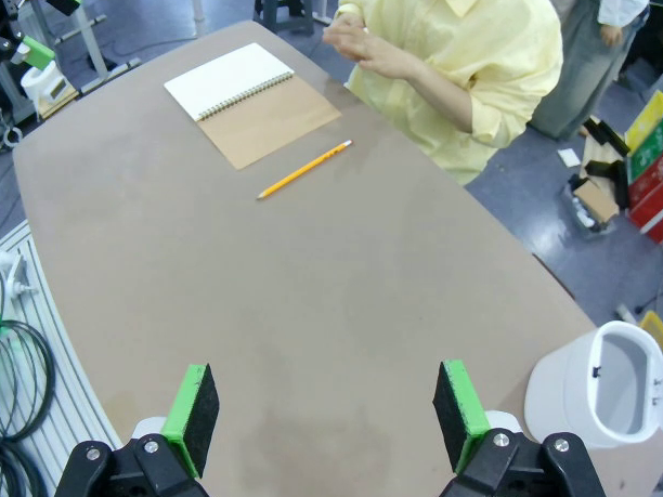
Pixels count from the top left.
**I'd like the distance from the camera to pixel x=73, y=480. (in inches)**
2.5 in.

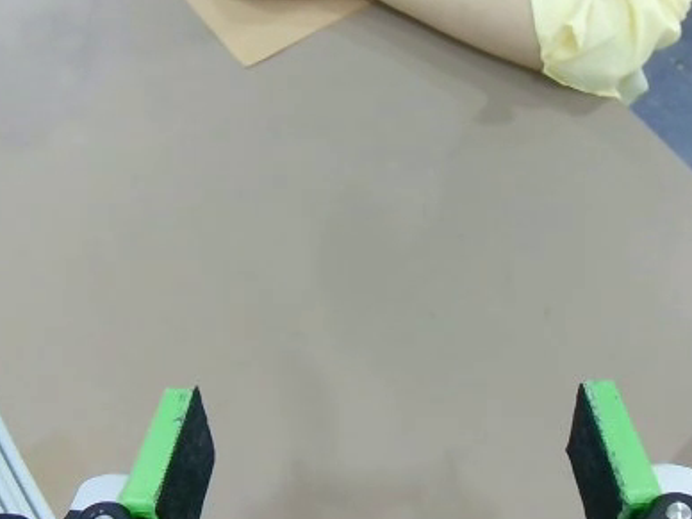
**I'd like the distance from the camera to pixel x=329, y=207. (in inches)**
20.2 in.

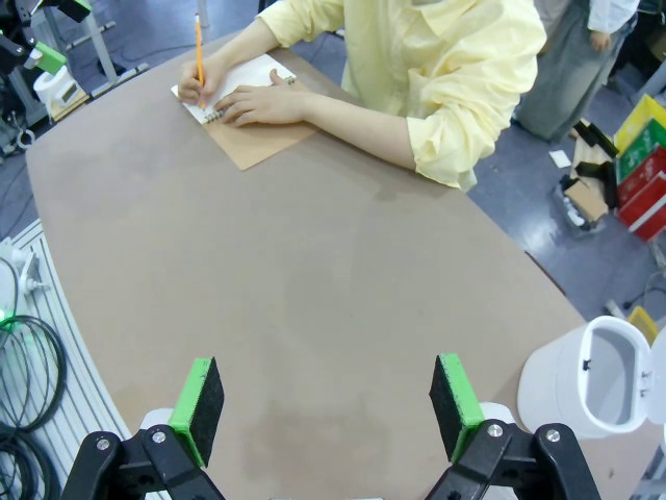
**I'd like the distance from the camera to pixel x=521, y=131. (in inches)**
78.4 in.

